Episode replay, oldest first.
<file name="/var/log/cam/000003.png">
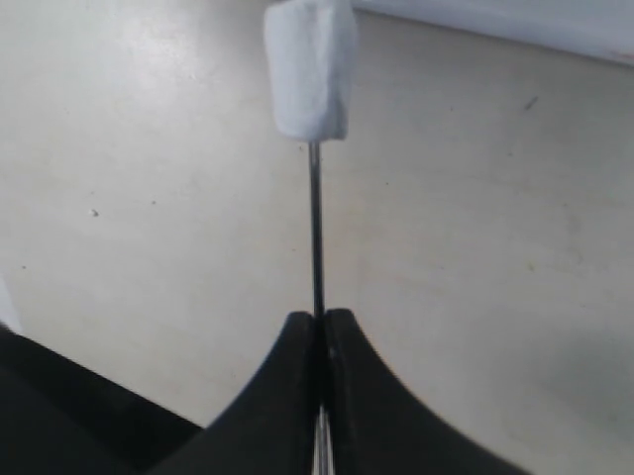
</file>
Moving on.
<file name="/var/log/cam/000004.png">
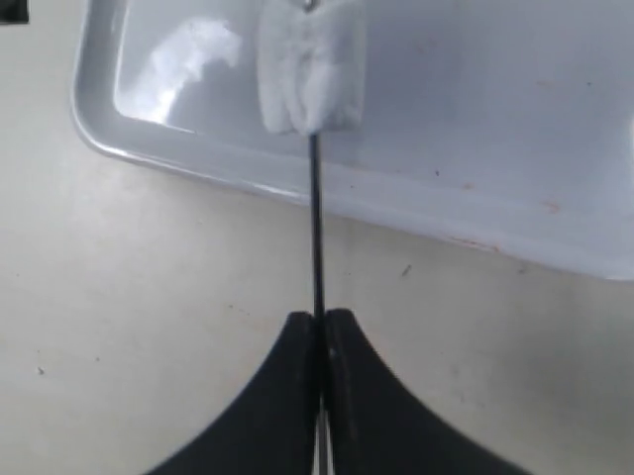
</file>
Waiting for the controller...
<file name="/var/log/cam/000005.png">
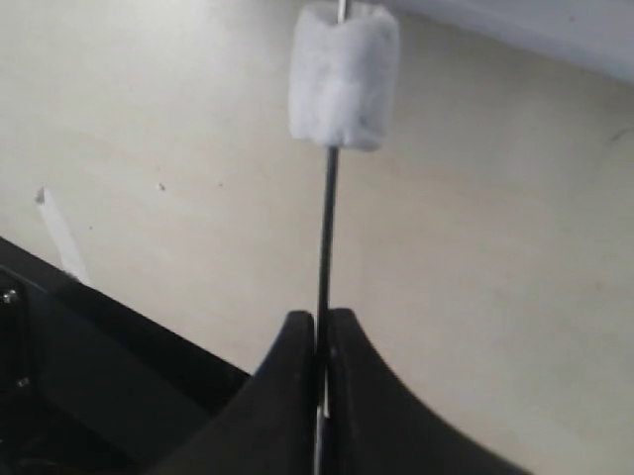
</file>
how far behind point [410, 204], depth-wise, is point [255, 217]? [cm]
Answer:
4.1 cm
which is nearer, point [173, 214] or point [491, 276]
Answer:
point [491, 276]
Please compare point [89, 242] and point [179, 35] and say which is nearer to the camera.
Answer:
point [179, 35]
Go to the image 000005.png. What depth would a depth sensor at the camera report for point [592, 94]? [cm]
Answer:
14.4 cm
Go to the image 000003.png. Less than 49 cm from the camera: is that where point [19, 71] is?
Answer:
yes
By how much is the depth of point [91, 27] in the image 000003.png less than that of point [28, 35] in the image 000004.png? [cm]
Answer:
3.6 cm
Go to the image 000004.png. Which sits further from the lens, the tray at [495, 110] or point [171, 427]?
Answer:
point [171, 427]
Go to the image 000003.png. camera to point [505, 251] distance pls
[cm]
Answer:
15.6 cm
